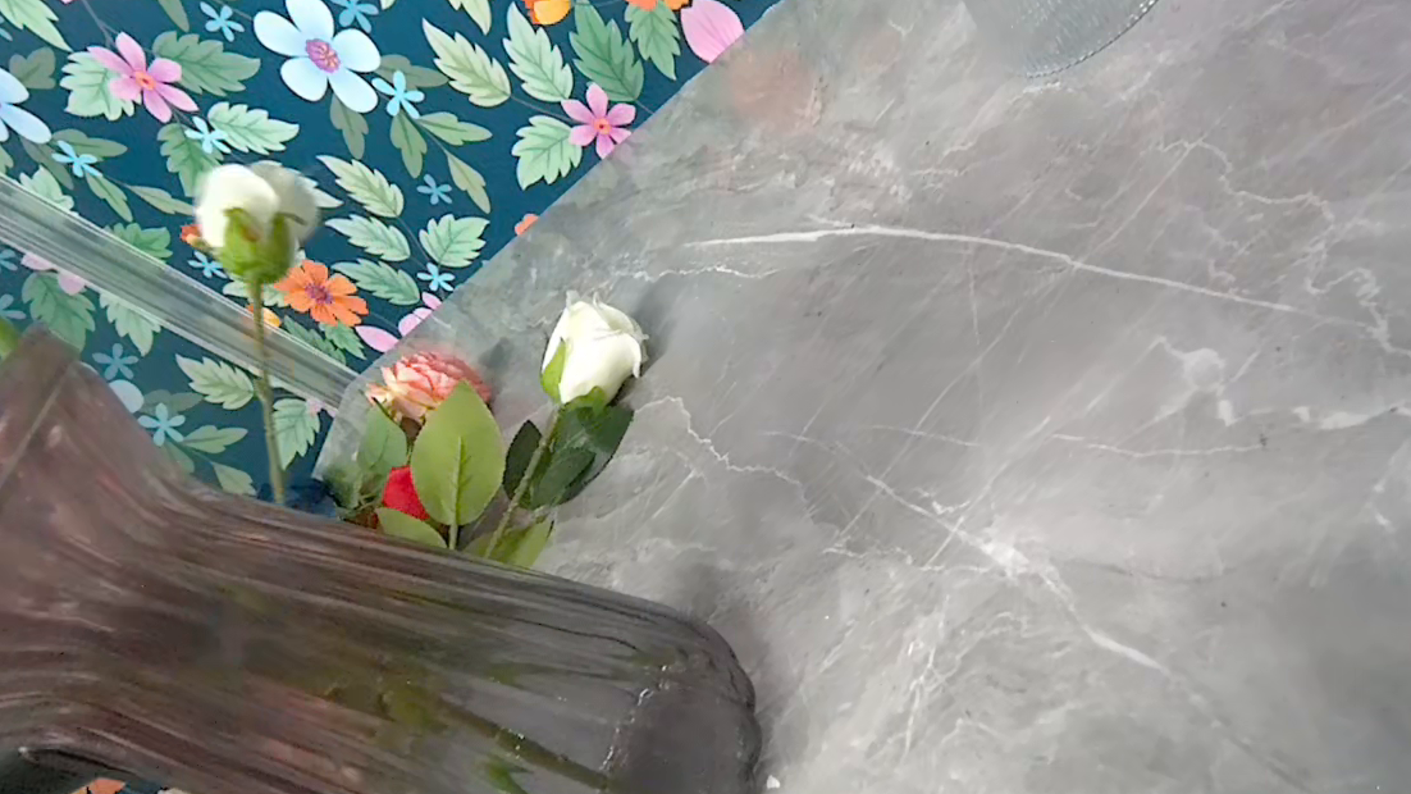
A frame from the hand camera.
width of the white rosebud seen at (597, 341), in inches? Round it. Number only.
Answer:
2
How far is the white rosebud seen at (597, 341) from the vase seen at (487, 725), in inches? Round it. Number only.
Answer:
10
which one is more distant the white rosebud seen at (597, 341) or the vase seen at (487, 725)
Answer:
white rosebud
